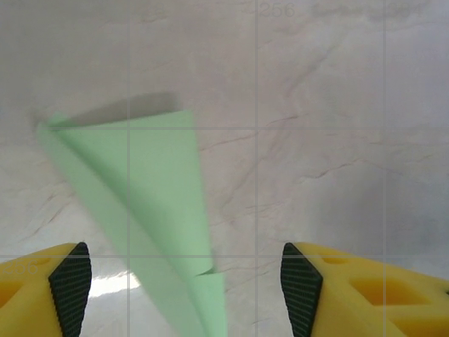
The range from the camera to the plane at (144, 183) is 0.196 meters.
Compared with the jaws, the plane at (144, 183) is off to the left.
